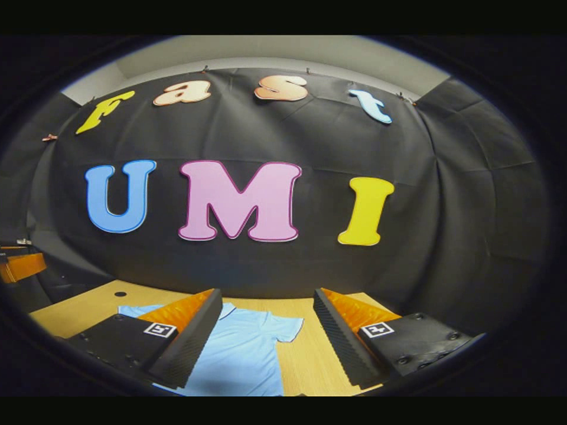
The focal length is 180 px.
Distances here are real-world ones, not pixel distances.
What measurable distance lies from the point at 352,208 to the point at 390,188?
20.0 cm

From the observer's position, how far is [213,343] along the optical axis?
1.014ft

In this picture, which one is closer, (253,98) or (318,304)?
(318,304)

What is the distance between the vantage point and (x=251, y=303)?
587 millimetres

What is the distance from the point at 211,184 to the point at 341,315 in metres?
0.512

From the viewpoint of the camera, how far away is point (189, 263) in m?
0.545

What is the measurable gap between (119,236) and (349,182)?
901mm

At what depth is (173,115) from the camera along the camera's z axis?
0.426m

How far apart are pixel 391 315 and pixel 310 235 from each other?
512 millimetres

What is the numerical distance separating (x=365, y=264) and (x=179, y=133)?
891 millimetres

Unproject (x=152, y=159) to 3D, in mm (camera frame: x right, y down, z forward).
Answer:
(-433, -218, 448)

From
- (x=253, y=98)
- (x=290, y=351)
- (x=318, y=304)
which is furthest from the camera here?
(x=253, y=98)

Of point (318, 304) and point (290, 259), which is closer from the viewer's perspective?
point (318, 304)

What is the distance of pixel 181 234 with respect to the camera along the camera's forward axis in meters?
0.512

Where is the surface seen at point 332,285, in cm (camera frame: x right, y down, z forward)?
(20.8, 33.6, 65.9)

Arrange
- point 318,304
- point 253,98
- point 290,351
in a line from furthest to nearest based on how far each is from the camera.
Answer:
1. point 253,98
2. point 290,351
3. point 318,304

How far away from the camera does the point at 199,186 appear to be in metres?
0.494

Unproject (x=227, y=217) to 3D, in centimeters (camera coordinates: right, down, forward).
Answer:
(-17.1, 1.6, 52.9)

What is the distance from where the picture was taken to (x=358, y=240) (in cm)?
61.9

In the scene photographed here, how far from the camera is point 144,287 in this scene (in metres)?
0.535

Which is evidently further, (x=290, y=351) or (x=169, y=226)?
(x=169, y=226)

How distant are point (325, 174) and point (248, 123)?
0.306 meters

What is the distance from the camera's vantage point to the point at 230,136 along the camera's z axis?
48.9cm
